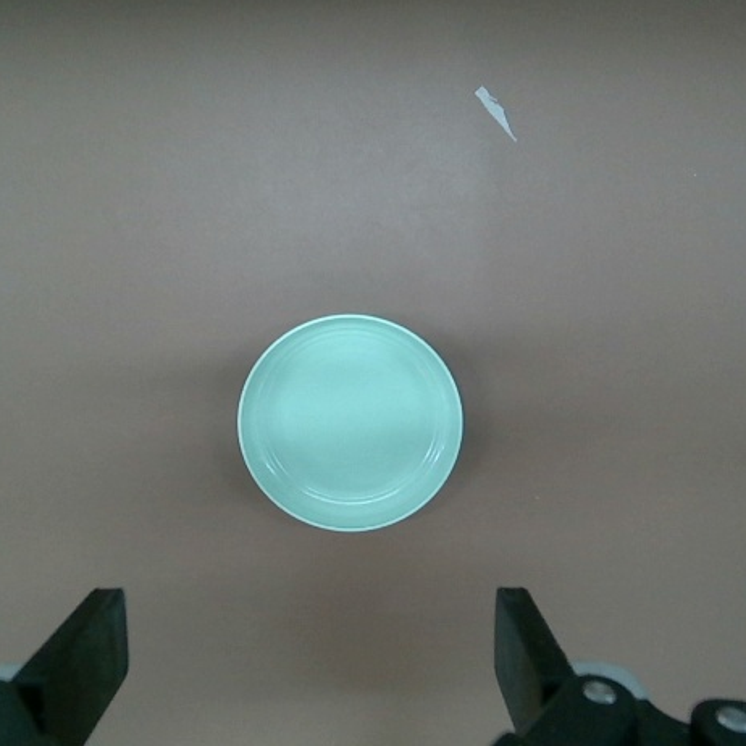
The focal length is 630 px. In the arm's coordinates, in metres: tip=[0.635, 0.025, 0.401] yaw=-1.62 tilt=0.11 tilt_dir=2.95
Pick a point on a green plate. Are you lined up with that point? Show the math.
Green plate: pixel (347, 425)
Going straight down, the gripper lands at: (347, 347)
Offset right in the image ~ 0.000 m
Offset up in the image ~ -0.072 m
Image right, in the arm's axes = (cos(yaw), sin(yaw)) = (cos(-1.62), sin(-1.62)) = (-0.049, -0.999)
Image up, in the arm's axes = (-sin(yaw), cos(yaw)) = (0.999, -0.049)
Move = offset right * image right + offset up * image up = 0.000 * (-0.049, -0.999) + (-0.072) * (0.999, -0.049) = (-0.072, 0.004) m
Goal = tip + move = (0.635, 0.025) + (-0.072, 0.004) = (0.563, 0.029) m
Length of the move = sqrt((-0.072)**2 + 0.004**2) = 0.072 m
Lined up (within 0.02 m)? 0.072 >= 0.02, so no
